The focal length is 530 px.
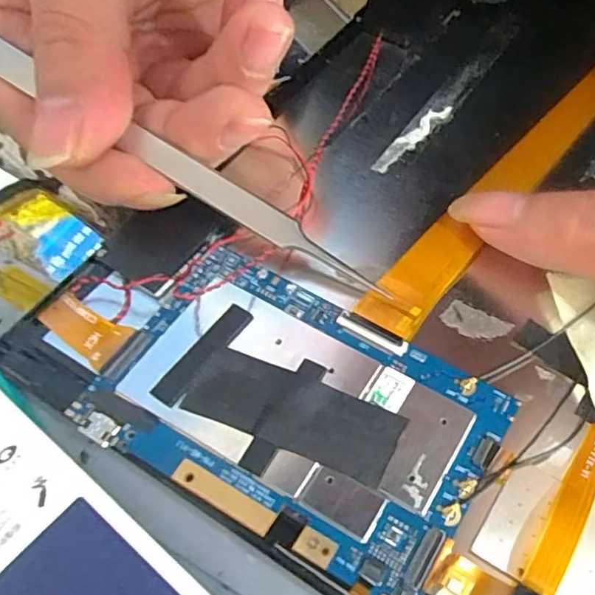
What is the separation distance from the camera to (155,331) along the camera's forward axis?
145mm

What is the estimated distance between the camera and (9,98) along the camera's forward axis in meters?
0.170

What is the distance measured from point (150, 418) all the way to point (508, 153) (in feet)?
0.425

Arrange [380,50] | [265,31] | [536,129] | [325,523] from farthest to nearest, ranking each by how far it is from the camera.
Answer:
1. [380,50]
2. [536,129]
3. [265,31]
4. [325,523]

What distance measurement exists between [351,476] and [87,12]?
5.07 inches

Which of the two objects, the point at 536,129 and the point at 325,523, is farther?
the point at 536,129

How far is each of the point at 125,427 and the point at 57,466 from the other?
0.019 metres

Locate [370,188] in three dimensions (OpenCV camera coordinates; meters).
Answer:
(0.024, -0.033, 0.166)

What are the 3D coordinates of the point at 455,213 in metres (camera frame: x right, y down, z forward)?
(0.045, -0.023, 0.144)

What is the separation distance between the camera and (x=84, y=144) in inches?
5.91

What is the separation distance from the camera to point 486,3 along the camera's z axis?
20.8 cm

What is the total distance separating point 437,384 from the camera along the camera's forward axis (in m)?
0.126

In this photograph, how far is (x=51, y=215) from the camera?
190 mm

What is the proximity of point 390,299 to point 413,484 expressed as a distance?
1.96 inches

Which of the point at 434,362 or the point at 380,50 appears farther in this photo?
the point at 380,50

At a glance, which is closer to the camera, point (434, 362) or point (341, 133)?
point (434, 362)

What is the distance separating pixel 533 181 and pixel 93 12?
125 millimetres

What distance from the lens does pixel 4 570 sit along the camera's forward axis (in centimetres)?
12.7

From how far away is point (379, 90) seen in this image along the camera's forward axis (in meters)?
0.188

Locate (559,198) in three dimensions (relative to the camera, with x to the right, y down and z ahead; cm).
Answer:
(6.7, -2.5, 12.6)

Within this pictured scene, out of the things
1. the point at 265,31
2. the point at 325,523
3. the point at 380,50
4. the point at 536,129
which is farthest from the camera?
the point at 380,50

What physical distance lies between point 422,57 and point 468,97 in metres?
0.025

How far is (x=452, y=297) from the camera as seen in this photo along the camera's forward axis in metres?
0.140
